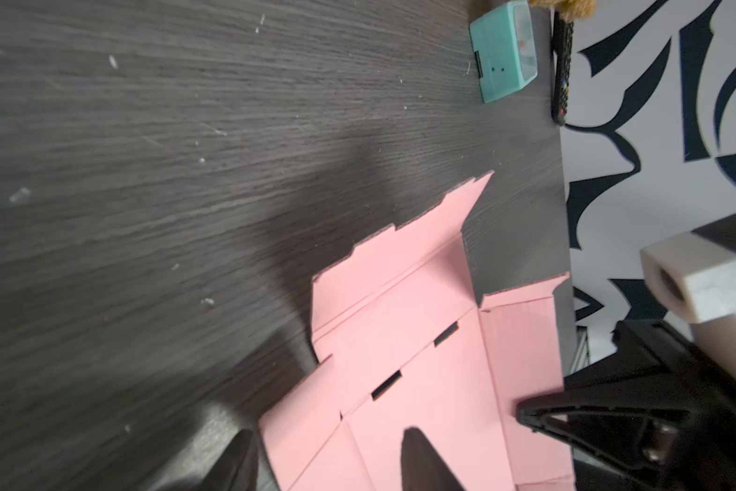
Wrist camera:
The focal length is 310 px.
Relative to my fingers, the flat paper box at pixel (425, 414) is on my right.
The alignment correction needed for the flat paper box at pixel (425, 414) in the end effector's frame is 57 mm to the right and 60 mm down.
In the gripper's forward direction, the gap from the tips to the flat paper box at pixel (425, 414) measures 62 mm.
